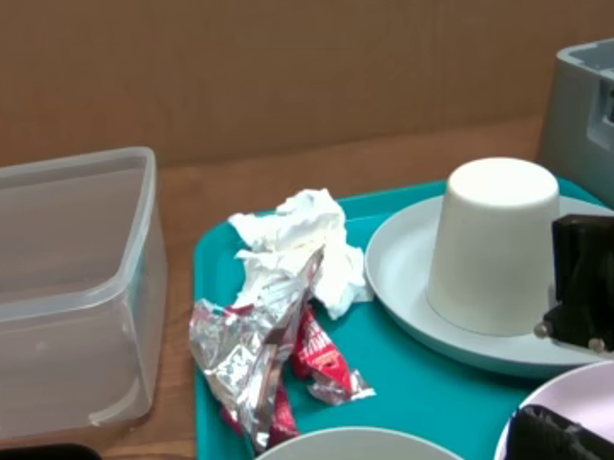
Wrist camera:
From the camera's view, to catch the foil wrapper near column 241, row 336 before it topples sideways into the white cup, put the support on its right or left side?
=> right
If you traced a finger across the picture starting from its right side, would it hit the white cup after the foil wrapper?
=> no
